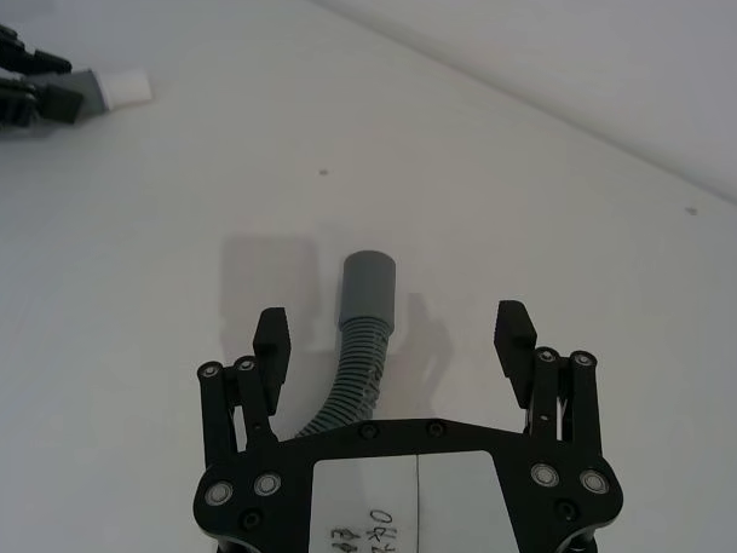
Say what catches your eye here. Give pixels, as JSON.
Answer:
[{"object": "plain grey cuff", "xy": [370, 288]}]

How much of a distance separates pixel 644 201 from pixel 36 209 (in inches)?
15.38

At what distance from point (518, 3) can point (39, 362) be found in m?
0.361

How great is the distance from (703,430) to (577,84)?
0.816 feet

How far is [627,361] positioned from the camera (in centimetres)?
27.2

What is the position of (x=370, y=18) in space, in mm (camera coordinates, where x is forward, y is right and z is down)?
(389, 2, -213)

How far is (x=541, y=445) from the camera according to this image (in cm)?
11.4

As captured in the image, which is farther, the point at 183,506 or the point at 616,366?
the point at 616,366

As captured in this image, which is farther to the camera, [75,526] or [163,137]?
[163,137]

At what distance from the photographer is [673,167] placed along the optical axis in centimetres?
36.4

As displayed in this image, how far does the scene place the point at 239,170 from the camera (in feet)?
0.972

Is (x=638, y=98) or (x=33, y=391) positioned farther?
(x=638, y=98)

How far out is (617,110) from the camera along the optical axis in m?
0.352

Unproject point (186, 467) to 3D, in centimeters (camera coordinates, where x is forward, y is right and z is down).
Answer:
(21.1, -8.0, 8.5)

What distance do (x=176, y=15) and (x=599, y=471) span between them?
15.76 inches

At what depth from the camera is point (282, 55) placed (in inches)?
13.96

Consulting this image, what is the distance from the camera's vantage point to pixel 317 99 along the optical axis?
1.105 feet

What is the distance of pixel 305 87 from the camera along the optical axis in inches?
13.43
